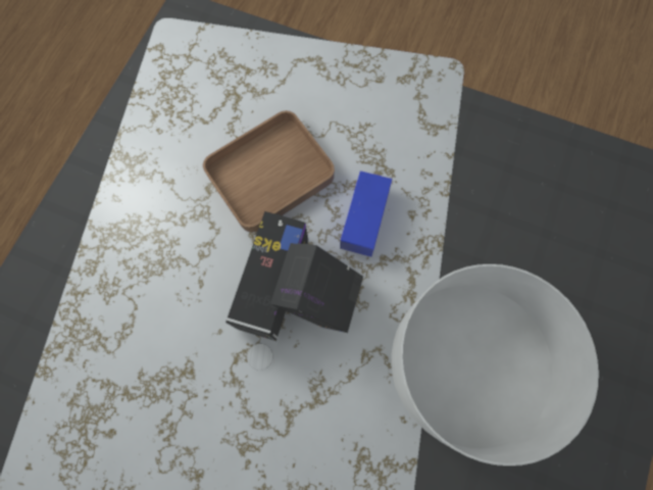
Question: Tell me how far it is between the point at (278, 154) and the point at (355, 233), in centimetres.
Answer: around 12.3 centimetres

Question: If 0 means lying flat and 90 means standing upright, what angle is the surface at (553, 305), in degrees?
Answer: around 90 deg

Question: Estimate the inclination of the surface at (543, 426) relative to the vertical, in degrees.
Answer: around 2 deg

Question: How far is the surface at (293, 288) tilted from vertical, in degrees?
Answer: around 55 deg

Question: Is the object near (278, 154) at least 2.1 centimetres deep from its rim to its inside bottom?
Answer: nope

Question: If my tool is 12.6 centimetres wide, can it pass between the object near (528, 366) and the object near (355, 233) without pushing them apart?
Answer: nope

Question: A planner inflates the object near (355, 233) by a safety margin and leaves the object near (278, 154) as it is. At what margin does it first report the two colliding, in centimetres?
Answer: around 2.5 centimetres

